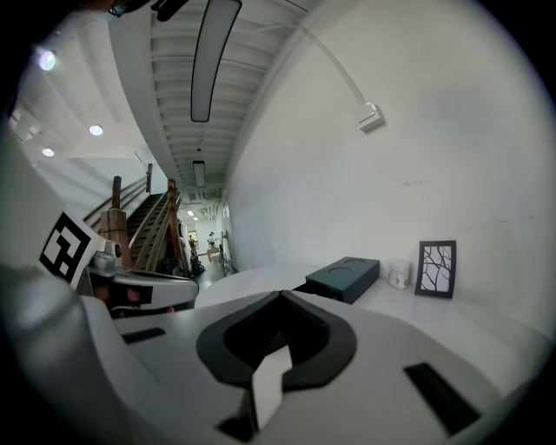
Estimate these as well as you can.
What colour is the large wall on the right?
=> White.
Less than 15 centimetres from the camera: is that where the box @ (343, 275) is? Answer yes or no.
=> No
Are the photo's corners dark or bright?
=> Dark, from the fisheye view.
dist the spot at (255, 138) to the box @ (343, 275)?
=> That's roughly 142.4 centimetres.
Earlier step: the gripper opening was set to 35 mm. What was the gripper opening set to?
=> The gripper opening was set to 35 mm.
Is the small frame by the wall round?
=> No, it's rectangular.
